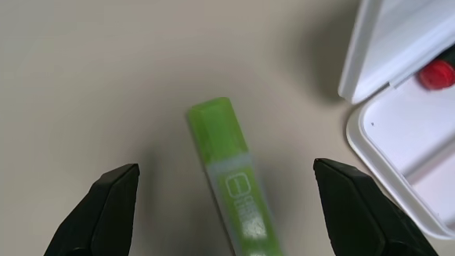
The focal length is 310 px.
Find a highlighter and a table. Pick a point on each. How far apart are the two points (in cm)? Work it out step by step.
Highlighter: pixel (239, 195), depth ≈ 15.9 cm
Table: pixel (56, 74), depth ≈ 18.2 cm
Gap in the image plane ≈ 12.5 cm
Depth gap = 18.2 - 15.9 = 2.3 cm
Straight-line distance = sqrt(gap in the image plane^2 + depth gap^2) = sqrt(12.5^2 + 2.3^2) = 12.7 cm
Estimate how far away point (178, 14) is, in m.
0.188
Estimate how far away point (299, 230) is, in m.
0.165
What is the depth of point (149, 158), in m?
0.172
